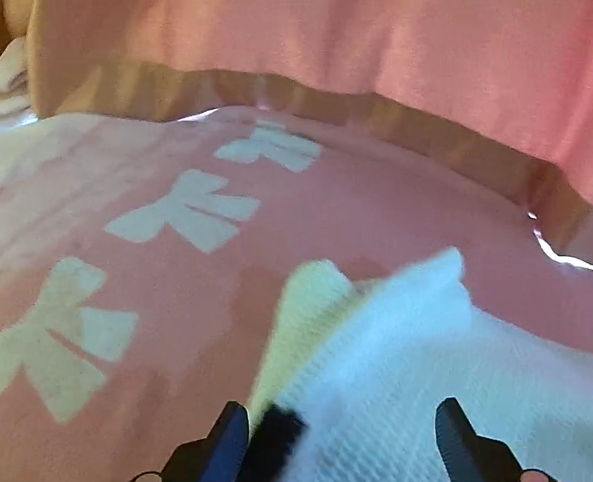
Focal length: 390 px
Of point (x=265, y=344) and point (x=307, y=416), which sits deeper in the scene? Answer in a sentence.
Out of point (x=265, y=344) and point (x=307, y=416), the one further from the camera is point (x=265, y=344).

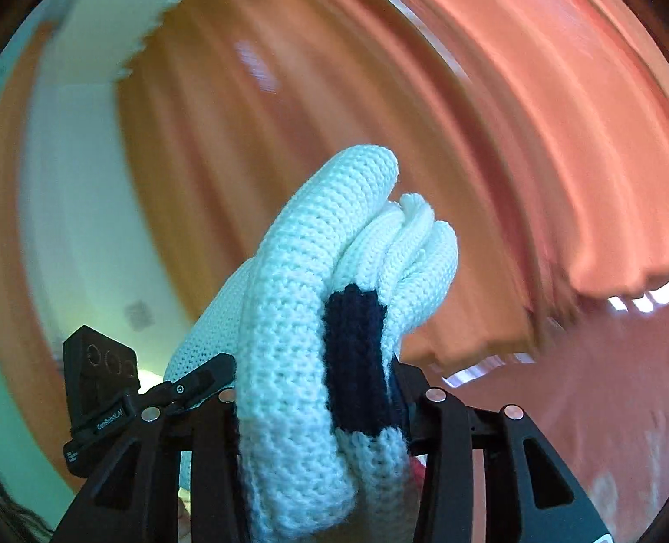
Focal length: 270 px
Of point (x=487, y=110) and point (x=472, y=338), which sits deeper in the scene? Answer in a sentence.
Out of point (x=487, y=110) and point (x=472, y=338), the one further from the camera is point (x=472, y=338).

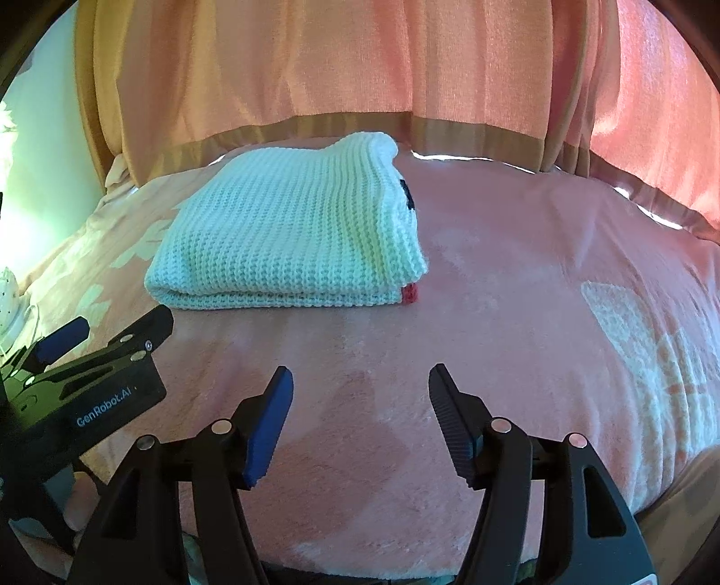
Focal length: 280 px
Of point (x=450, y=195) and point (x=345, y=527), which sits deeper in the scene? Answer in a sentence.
Out of point (x=450, y=195) and point (x=345, y=527), the one further from the camera is point (x=450, y=195).

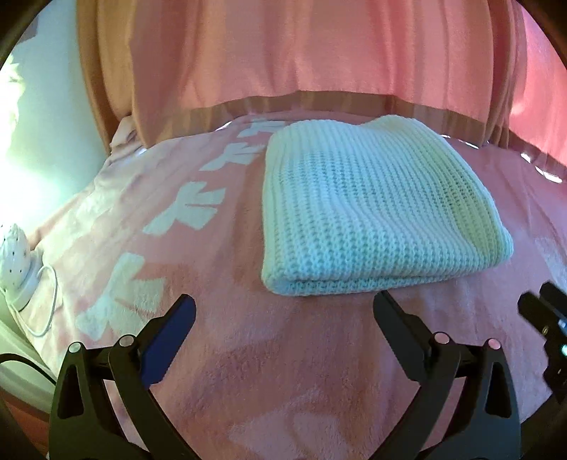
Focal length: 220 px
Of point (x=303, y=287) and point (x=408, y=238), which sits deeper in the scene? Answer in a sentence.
Out of point (x=303, y=287) and point (x=408, y=238), the one further from the camera is point (x=303, y=287).

